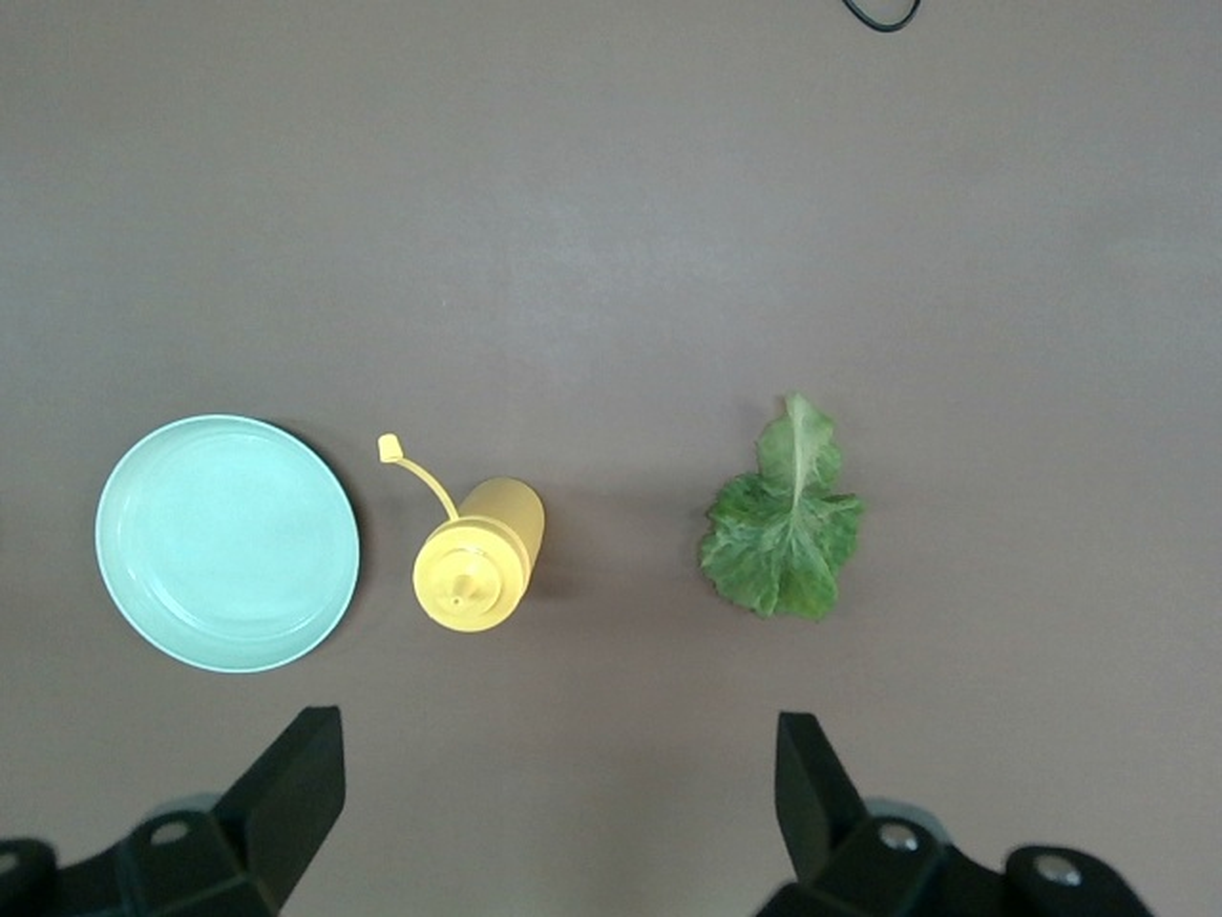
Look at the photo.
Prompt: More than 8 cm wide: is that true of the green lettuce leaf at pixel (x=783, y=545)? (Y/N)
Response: Y.

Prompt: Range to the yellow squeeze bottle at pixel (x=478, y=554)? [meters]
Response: 0.396 m.

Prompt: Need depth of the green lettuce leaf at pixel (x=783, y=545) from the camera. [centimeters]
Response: 55.6 cm.

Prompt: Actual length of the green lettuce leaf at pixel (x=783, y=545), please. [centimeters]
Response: 15.5 cm.

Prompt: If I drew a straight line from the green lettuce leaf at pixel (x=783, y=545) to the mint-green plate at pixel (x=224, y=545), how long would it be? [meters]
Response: 0.428 m.

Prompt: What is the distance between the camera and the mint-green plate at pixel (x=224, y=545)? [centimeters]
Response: 56.6 cm.

